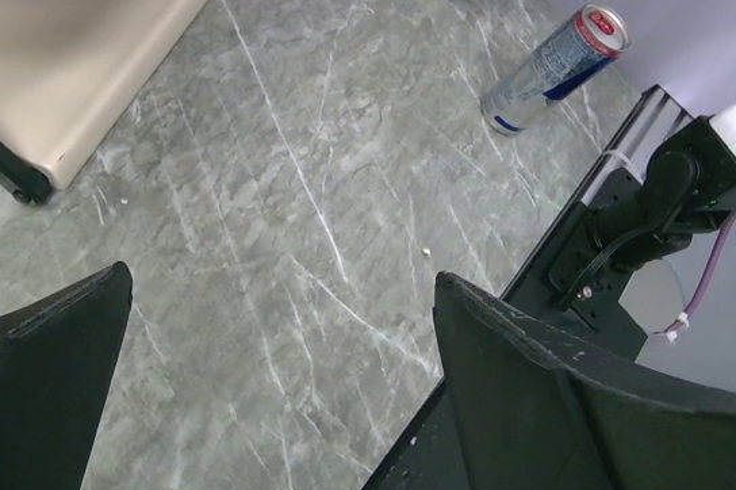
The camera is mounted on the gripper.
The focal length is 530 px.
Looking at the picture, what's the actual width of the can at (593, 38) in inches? 1.9 inches
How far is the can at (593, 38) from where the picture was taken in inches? 16.8 inches
